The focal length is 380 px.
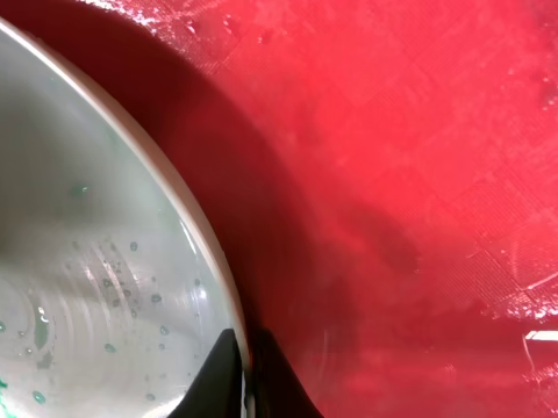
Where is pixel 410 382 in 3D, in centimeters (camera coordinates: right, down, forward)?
(3.2, 4.2, 9.4)

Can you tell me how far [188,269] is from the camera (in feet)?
0.288

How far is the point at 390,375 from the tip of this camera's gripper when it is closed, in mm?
36

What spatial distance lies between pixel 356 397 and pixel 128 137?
0.085 metres

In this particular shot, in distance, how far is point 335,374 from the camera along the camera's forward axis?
98mm

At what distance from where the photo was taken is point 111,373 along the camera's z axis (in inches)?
4.07

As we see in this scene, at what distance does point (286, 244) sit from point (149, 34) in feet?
0.174

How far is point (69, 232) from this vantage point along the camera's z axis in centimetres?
8.9

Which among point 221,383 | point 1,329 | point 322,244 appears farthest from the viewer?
point 1,329

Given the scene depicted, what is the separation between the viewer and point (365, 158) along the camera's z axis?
75 mm

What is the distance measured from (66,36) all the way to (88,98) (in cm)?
1.5

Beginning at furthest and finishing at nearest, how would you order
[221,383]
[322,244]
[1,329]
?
[1,329]
[322,244]
[221,383]

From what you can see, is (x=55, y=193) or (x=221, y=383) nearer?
(x=221, y=383)

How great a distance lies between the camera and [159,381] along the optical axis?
10.2 cm

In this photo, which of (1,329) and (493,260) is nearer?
(493,260)

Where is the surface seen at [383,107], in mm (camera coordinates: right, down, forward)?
(19, -19, 71)

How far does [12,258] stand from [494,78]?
0.118 m

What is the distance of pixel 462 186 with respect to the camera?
0.074 meters

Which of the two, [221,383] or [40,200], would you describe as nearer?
[221,383]

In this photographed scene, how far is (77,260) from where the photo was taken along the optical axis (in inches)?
3.62

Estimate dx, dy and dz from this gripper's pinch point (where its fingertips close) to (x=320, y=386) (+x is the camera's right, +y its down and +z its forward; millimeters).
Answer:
(19, 12, 6)

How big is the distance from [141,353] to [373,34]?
0.094 m

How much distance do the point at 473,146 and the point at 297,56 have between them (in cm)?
3.6

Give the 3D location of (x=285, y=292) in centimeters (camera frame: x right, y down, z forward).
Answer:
(0.1, 2.0, 9.1)

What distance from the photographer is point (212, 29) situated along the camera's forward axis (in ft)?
0.234

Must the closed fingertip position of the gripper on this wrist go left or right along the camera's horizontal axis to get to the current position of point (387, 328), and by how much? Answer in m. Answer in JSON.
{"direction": "right", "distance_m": 0.033}
